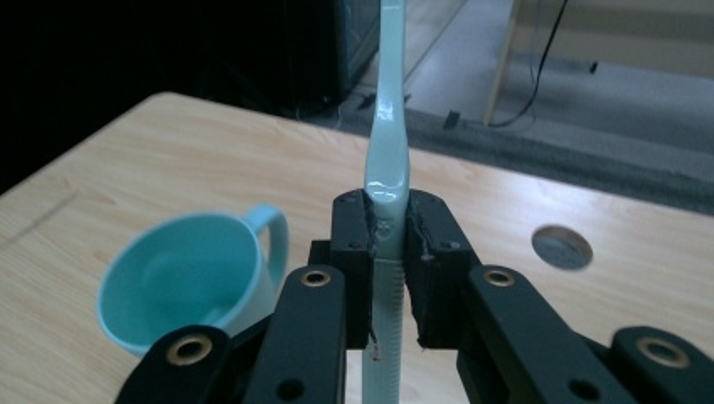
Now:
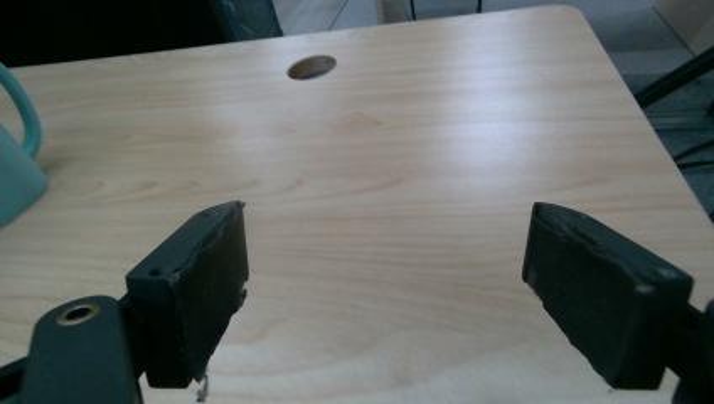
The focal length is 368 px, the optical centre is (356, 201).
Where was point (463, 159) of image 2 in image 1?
out of view
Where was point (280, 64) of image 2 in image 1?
[519, 223]
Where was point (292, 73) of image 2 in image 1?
[537, 246]
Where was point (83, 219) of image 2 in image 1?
out of view
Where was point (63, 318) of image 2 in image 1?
on the gripper
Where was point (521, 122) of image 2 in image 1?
out of view
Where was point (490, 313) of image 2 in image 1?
out of view
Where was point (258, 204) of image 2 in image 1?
out of view
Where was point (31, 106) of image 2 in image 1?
[283, 246]
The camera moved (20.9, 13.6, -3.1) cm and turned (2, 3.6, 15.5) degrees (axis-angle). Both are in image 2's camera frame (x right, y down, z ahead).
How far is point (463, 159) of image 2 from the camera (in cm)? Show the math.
Match in image 1: out of view, so can't triangulate
Depth by eye ≈ 23.2 cm
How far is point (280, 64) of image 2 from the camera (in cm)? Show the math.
Match in image 1: (519, 223)
Lens distortion: small
With the camera's turn undone = (519, 223) rotated by (-2, -3.6, -15.5) degrees = (494, 195)
Shift in x = 494 - 280 = 214 px
Pixels from centre = 494 - 356 = 138 px
Depth = (focal length · move right - pixels from centre · move ahead) / shift = (368 · 20.9 - 138 · (-3.1)) / 214 = (7691.2 - (-427.8)) / 214 = 8119 / 214 = 37.9 cm
